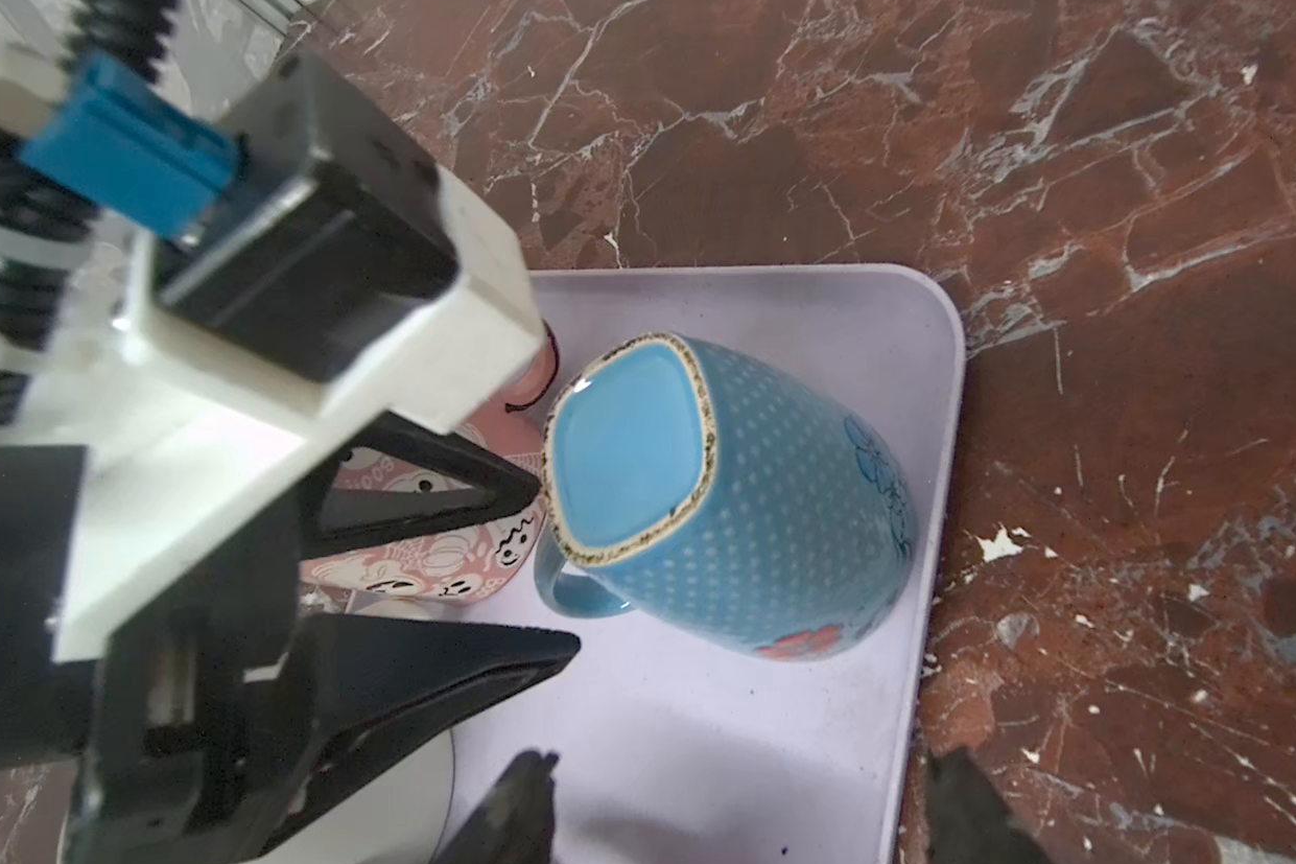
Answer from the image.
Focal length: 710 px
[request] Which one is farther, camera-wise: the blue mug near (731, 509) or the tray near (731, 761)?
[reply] the tray
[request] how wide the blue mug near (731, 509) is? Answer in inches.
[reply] 2.6 in
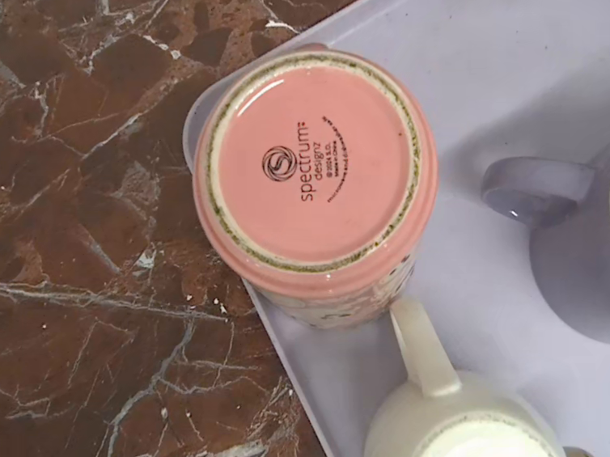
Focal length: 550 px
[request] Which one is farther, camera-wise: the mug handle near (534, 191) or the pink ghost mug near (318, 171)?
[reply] the mug handle
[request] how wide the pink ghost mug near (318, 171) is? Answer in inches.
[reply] 3.2 in
